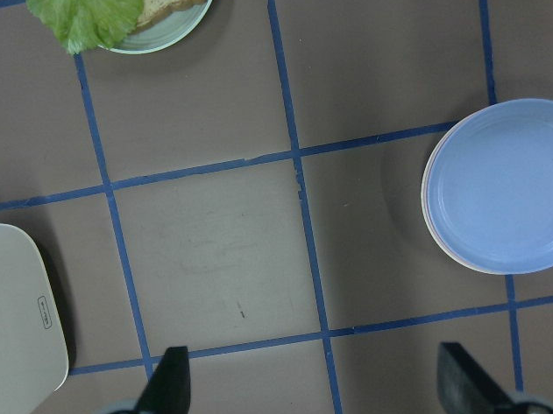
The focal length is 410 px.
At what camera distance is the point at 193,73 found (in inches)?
19.53

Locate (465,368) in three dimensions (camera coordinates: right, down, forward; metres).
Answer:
(0.059, 0.050, 0.126)

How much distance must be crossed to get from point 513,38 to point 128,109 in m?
0.470

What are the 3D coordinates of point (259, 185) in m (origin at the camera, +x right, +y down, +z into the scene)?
(-0.021, -0.026, 0.511)

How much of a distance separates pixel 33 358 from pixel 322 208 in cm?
38.5

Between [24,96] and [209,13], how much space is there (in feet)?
0.831

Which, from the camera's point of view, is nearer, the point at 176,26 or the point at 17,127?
the point at 176,26

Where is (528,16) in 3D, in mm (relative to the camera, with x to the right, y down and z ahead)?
(295, -224, 471)

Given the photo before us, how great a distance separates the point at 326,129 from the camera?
0.499 meters

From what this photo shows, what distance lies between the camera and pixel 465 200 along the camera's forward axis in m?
0.496

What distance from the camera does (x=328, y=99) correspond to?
0.494 m

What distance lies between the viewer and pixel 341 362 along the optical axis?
540mm

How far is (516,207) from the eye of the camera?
495mm

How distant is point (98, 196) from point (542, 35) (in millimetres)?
574

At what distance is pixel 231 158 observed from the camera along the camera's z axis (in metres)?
0.508

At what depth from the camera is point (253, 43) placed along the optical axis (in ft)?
1.602

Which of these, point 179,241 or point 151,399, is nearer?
point 151,399

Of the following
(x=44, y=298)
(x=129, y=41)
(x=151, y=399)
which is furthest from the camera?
(x=44, y=298)

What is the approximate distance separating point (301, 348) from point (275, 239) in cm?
15.2

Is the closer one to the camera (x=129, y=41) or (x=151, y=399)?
(x=151, y=399)

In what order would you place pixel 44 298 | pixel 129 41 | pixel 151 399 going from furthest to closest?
pixel 44 298
pixel 129 41
pixel 151 399

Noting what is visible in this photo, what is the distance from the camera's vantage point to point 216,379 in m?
0.550

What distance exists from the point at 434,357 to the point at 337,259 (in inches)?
7.27
